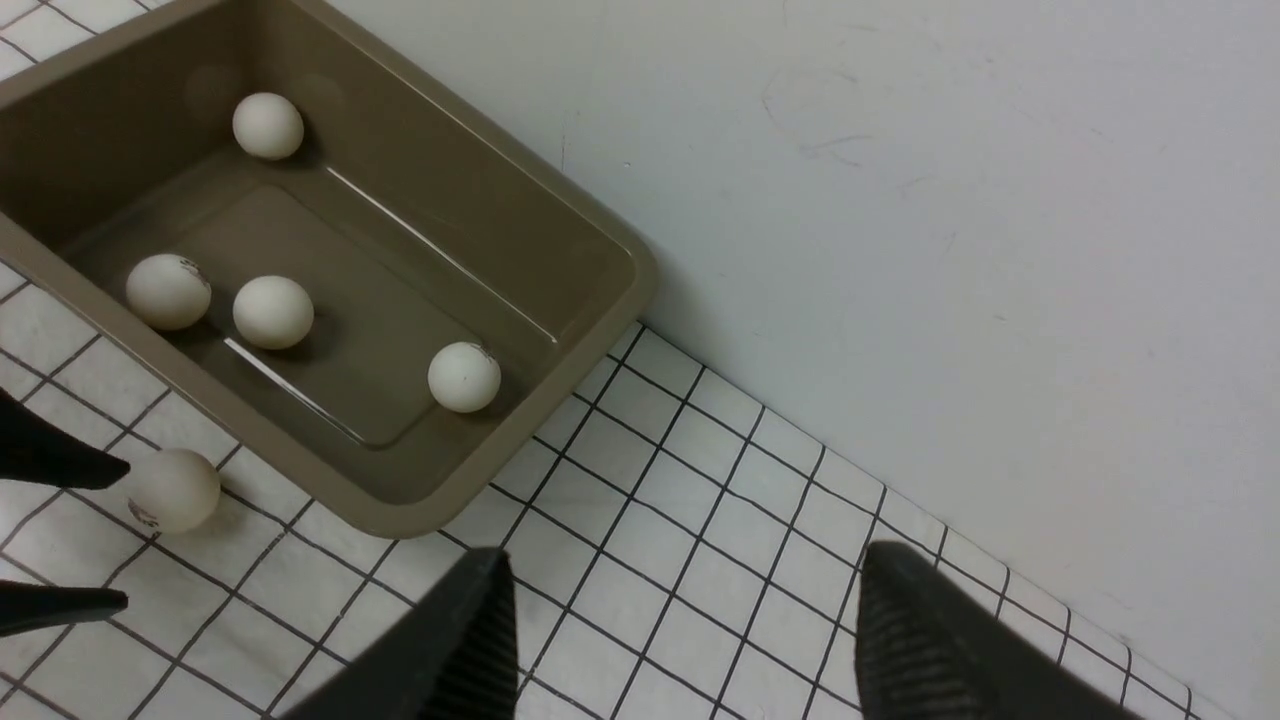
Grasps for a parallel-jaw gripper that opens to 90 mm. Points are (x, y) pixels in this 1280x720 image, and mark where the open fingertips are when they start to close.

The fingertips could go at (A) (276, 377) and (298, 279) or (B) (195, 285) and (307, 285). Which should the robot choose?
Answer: A

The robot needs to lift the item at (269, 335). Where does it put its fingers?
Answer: [[214, 327], [332, 324]]

